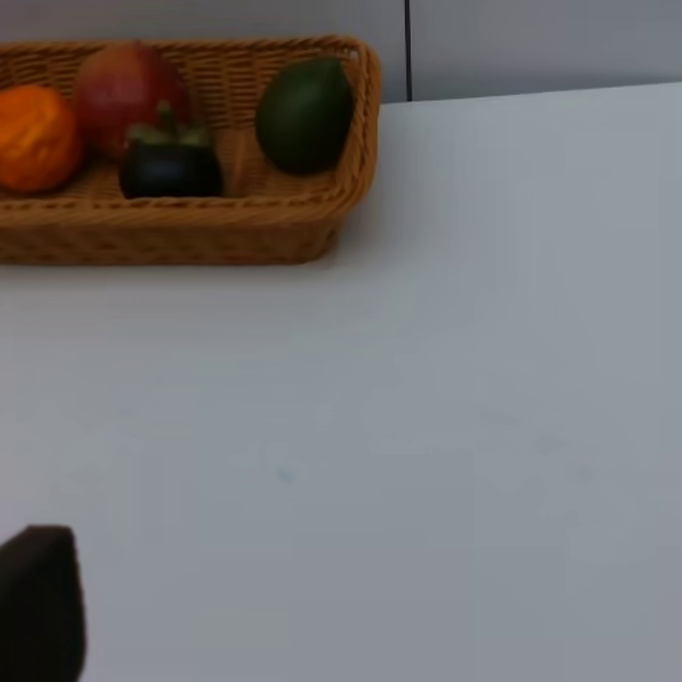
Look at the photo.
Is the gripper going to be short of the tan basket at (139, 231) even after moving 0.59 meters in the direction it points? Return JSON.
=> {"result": false}
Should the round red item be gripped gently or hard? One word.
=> Gently
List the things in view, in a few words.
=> Basket, fruits and vegetables, white table, dark gripper part
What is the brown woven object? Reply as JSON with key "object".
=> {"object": "basket"}
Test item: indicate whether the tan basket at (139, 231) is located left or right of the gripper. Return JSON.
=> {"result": "left"}
